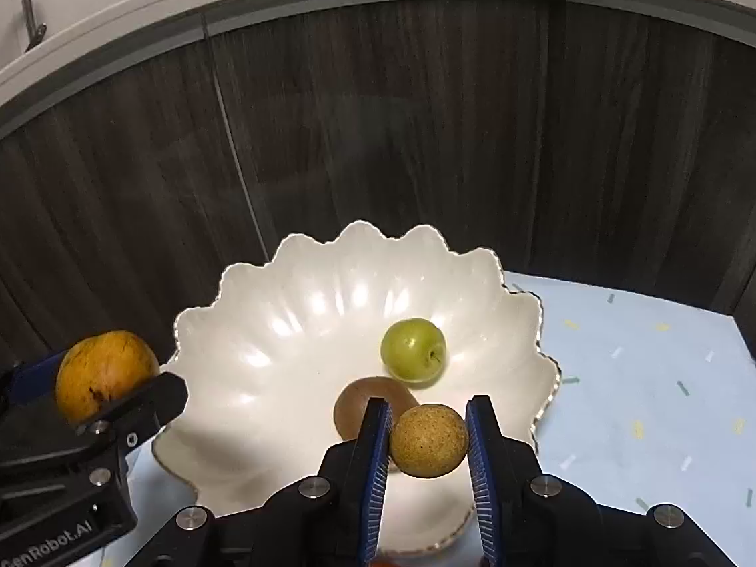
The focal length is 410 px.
- Which way, up or down in the image, would the bowl at (293, 327) have to slide to end up at the small round tan fruit at (430, 439)?
- Down
- Is the green apple-like fruit at (412, 345) slimmer than 30mm? Return a boolean.
- False
- To bring the bowl at (293, 327) to the green apple-like fruit at (412, 345), is the motion to the right or to the left in the image?
- Right
- Does the small round tan fruit at (430, 439) appear to the left or to the right of the bowl at (293, 327) in the frame?
- Right
- would the bowl at (293, 327) travel farther from the camera or closer to it on its way to the small round tan fruit at (430, 439)?
- Closer
- Okay, so there's the green apple-like fruit at (412, 345). Is the small round tan fruit at (430, 439) closer to the camera than that, or farther?
- Closer
